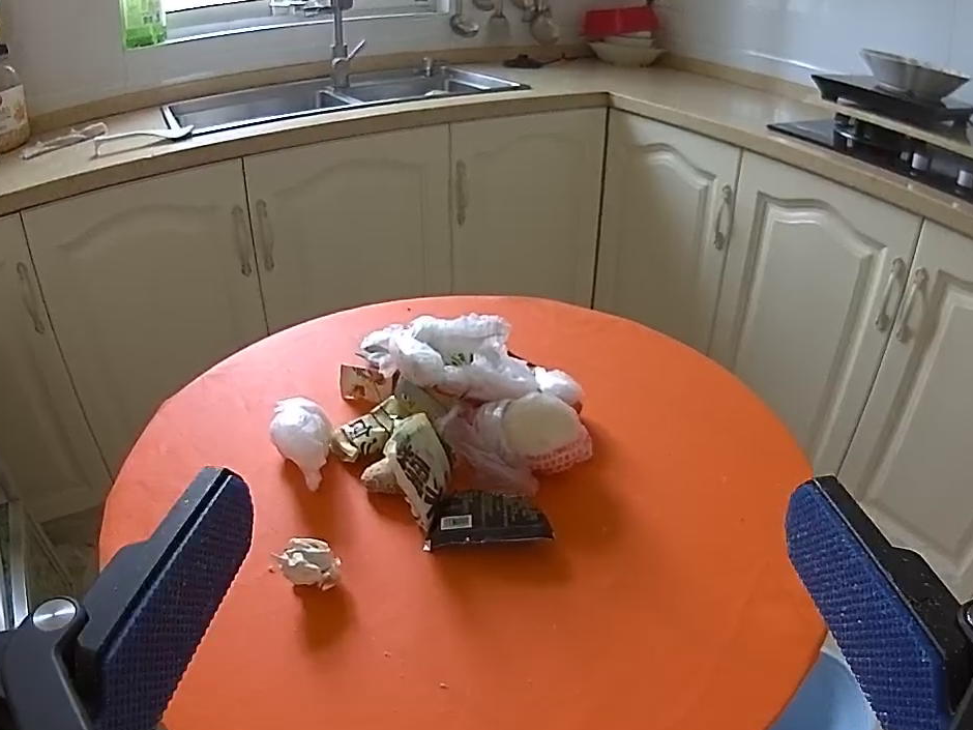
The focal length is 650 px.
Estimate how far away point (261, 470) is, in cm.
50.2
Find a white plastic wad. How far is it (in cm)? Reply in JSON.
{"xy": [299, 434], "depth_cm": 48.9}
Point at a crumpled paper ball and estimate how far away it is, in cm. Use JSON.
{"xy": [307, 563], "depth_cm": 38.8}
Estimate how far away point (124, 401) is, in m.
1.138
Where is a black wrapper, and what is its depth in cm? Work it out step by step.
Position in the image: (490, 518)
Edge pixels: (428, 523), (543, 512)
Apparent size = sqrt((543 - 428)**2 + (523 - 512)**2) = 116 px
Real size ~ 8.3 cm
Distance = focal length * real size / apparent size = 650 * 8.3 / 116 = 46.5 cm
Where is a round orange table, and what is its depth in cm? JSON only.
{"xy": [473, 687], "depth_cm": 34.1}
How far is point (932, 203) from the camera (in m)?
0.874
